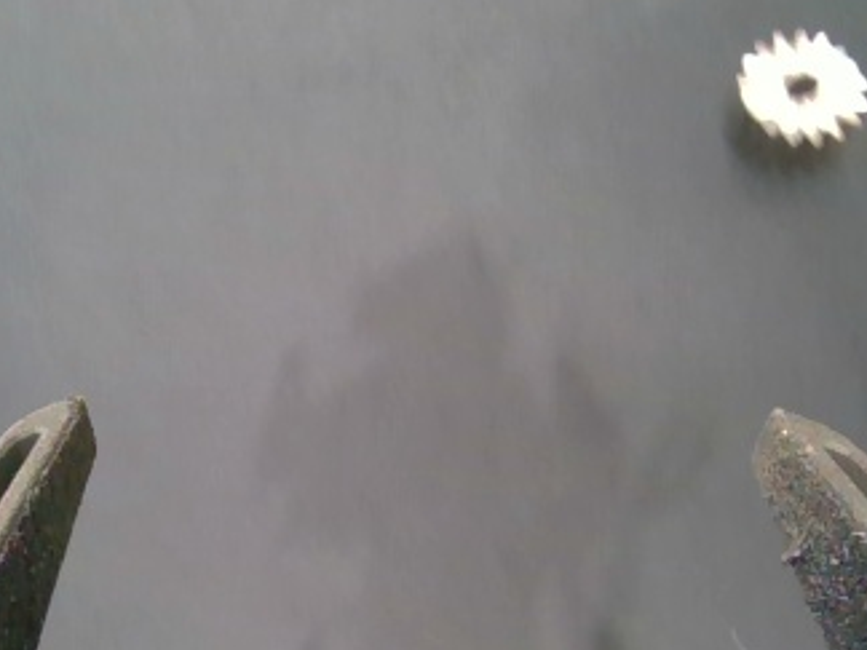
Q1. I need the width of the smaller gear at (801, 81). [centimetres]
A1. 4.5

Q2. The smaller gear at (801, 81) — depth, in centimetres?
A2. 31.6

